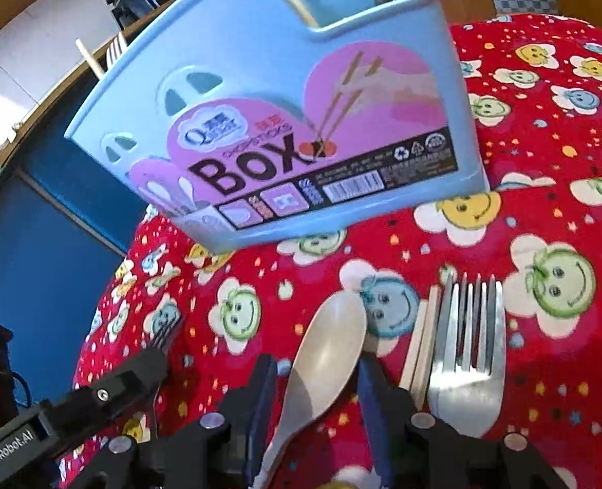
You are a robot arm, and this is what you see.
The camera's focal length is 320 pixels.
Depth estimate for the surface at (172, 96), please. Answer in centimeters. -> I'd say 10.8 centimeters.
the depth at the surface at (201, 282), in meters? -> About 0.188 meters.
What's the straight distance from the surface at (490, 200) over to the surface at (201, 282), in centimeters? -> Roughly 16.4 centimeters.
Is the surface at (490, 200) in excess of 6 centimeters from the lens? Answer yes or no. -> Yes.
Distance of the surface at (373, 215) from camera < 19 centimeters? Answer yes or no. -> Yes.
